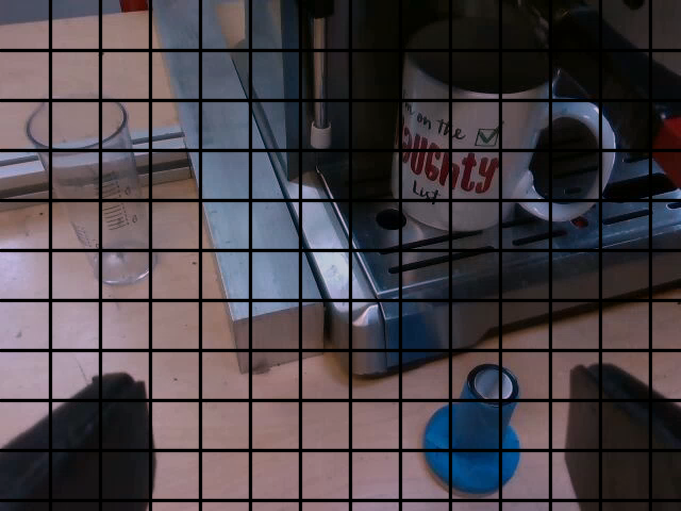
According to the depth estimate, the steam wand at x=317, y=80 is 367 mm from the camera.
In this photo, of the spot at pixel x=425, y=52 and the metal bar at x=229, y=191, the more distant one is the metal bar at x=229, y=191.
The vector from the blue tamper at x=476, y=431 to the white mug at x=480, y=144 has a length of 145 mm.
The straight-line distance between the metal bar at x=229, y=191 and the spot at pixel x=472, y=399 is 209 mm.
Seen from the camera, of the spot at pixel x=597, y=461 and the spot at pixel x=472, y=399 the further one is the spot at pixel x=472, y=399.
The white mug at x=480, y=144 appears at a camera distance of 335 mm.
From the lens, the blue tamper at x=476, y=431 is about 311 mm away.
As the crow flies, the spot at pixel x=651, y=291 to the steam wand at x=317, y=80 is 259 mm.
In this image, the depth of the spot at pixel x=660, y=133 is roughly 228 mm.
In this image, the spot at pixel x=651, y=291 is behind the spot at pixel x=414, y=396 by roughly 60 mm.
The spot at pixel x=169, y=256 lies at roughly 440 mm from the camera.
